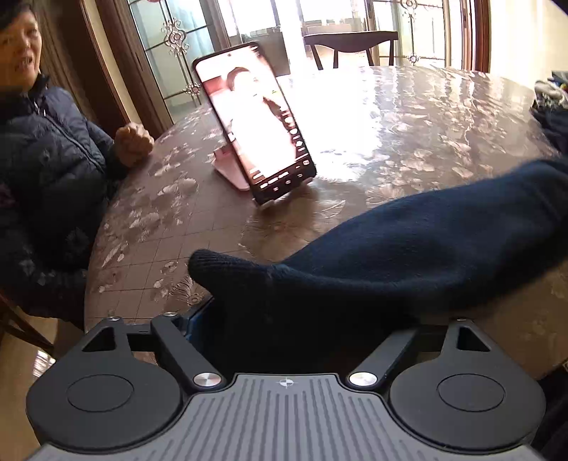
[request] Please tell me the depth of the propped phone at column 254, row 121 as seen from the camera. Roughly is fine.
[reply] 26 centimetres
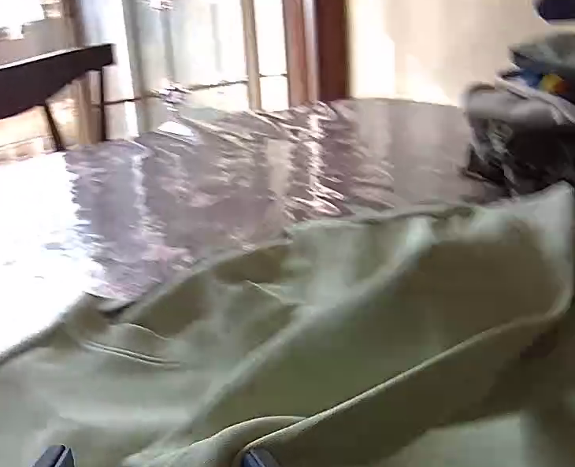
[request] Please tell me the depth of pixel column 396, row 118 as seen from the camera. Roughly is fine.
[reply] 80 centimetres
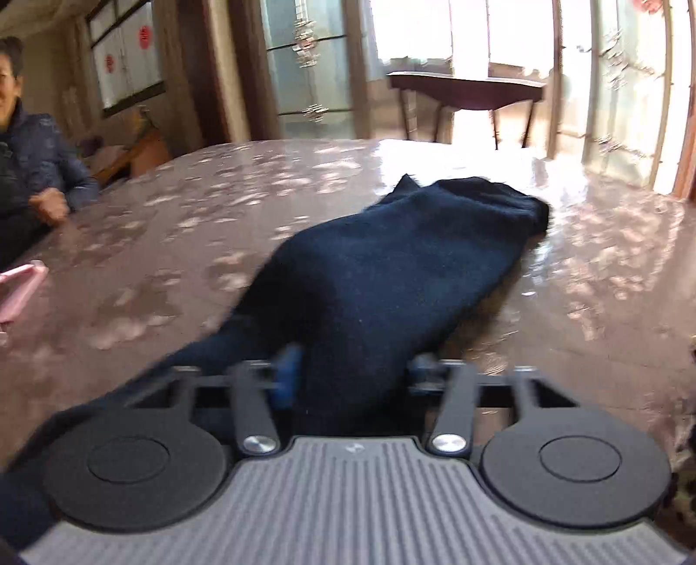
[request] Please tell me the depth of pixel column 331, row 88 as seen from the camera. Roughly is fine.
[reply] 228 centimetres
